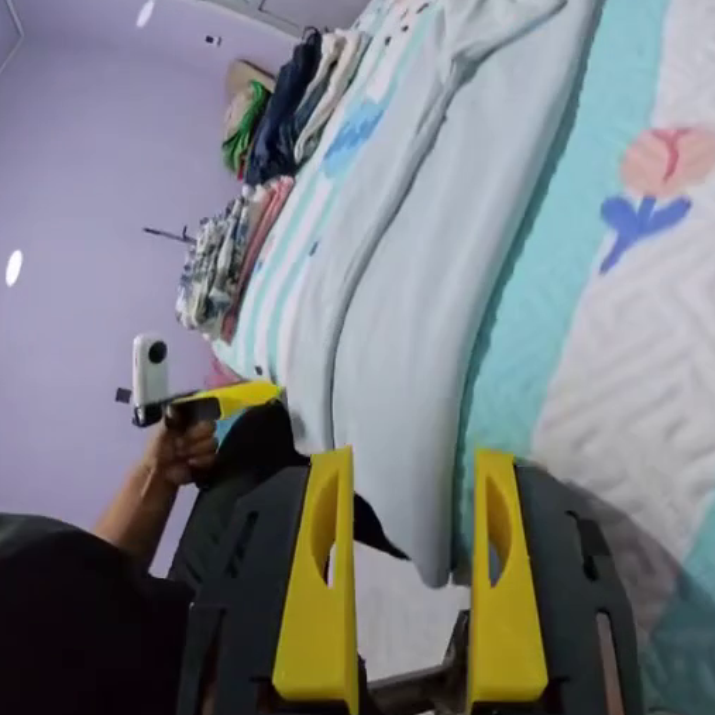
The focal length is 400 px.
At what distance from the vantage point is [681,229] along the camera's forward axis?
120 mm

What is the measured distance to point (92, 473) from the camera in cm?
261.7

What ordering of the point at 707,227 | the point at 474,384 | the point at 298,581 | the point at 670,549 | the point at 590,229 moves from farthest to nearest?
the point at 474,384
the point at 590,229
the point at 707,227
the point at 670,549
the point at 298,581

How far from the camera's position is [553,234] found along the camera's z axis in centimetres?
18.0

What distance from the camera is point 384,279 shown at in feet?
0.995

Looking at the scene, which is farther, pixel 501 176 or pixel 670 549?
pixel 501 176

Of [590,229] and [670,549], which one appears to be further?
[590,229]

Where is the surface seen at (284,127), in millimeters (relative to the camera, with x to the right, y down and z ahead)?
(-168, -502, 813)

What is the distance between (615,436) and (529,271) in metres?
0.096

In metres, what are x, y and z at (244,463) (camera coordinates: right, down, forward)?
(-0.151, 0.132, 0.501)

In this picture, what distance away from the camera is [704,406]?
9.3 centimetres

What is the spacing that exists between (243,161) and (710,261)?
115.91 inches

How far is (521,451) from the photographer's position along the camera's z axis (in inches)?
6.22

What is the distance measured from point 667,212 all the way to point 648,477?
0.354ft

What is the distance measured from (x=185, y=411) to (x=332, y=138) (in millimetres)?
567

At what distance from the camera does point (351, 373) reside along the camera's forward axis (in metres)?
0.306

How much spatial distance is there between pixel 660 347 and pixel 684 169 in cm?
8.7

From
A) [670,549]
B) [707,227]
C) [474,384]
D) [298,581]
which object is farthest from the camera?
[474,384]

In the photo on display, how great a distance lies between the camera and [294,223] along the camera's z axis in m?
0.690

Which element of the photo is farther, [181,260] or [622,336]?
[181,260]

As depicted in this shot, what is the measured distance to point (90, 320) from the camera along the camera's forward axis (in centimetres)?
256.5

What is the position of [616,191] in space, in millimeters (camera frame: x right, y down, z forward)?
(114, -84, 155)

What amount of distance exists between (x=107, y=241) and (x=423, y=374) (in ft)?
10.169
